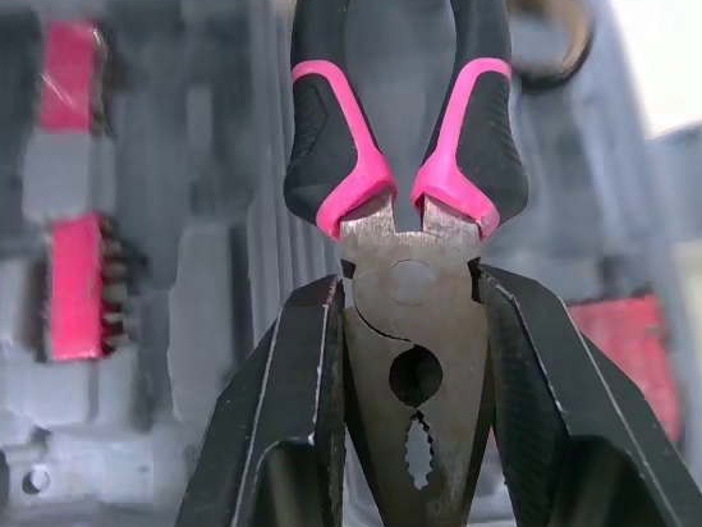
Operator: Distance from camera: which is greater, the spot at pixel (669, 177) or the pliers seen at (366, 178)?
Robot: The spot at pixel (669, 177)
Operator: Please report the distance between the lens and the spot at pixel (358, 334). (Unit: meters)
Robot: Approx. 0.087 m
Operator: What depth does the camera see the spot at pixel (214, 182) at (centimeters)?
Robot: Approx. 18.3 cm
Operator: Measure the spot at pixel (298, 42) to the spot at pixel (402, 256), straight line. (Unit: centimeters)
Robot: Approx. 4.9 cm
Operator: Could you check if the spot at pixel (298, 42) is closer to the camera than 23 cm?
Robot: Yes
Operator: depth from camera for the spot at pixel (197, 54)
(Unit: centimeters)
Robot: Approx. 19.0 cm
